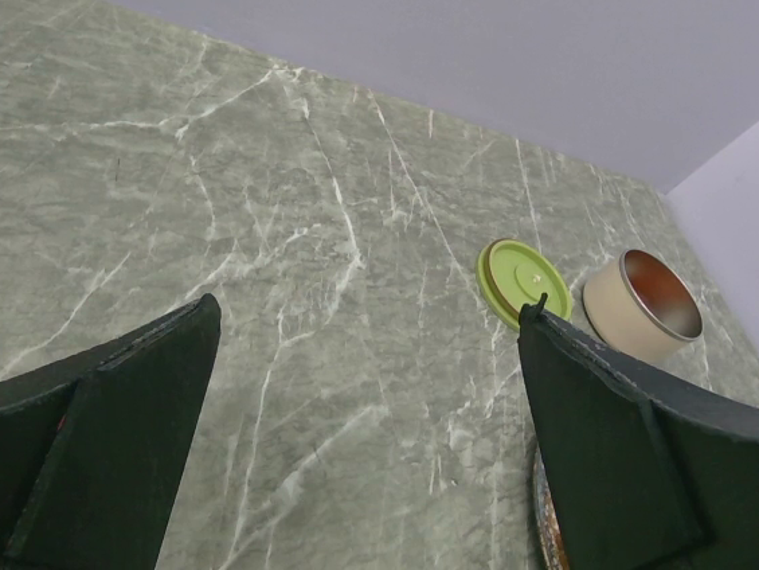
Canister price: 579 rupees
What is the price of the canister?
The canister's price is 579 rupees.

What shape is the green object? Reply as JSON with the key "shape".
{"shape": "round"}

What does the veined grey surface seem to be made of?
It seems to be made of marble or a marble-look material.

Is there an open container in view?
Yes, there is.

Based on this wrist cam shot, is the green lid seen at (523, 280) left of where the TCP is now?
nope

